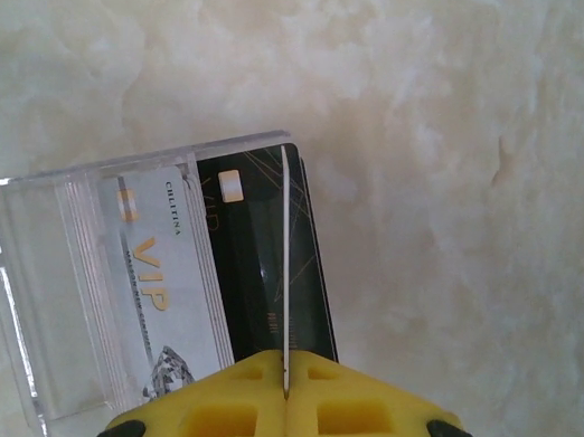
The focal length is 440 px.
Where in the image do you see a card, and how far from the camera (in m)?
(248, 272), 0.156 m

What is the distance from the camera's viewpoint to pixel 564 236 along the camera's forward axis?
276 millimetres

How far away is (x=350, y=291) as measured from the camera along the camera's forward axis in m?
0.230

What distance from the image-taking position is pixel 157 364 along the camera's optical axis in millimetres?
163

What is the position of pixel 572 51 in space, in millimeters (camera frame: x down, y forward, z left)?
(-102, 268, -171)

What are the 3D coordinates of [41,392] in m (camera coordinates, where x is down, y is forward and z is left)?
(0.075, 0.185, 0.107)

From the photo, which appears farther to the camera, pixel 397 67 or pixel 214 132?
pixel 397 67

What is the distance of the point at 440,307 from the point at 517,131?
0.113 m

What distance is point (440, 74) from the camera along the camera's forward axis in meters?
0.239

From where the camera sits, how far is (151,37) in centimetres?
19.0

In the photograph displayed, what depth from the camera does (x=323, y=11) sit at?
0.215 metres

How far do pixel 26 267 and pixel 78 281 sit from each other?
0.070ft

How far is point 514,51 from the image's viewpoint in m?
0.254

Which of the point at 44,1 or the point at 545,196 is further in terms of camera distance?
the point at 545,196

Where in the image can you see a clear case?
(46, 273)

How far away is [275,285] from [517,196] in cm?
18.0

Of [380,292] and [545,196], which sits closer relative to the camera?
[380,292]

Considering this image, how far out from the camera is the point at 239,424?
7.2 centimetres

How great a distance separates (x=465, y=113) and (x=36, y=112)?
215 mm
